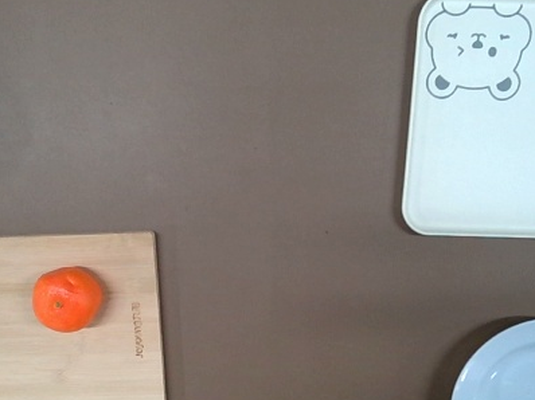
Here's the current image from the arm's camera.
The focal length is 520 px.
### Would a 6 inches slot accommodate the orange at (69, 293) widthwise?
Yep

